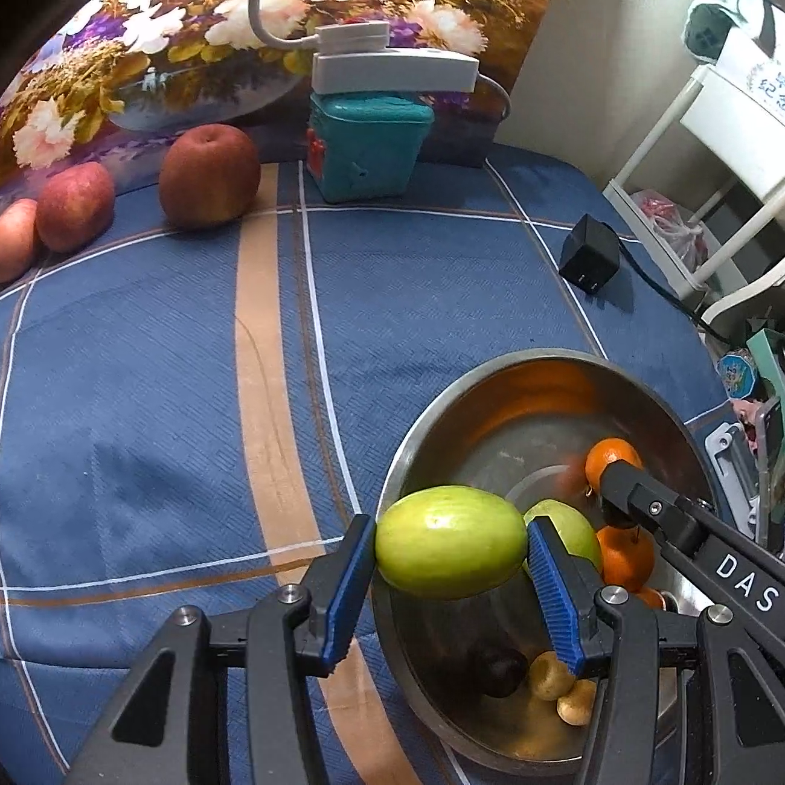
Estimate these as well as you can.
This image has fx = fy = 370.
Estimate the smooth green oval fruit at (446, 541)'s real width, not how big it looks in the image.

around 48 millimeters

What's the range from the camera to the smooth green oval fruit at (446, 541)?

around 105 millimeters

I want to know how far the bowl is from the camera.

around 207 millimeters

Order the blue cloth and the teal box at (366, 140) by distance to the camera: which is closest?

the blue cloth

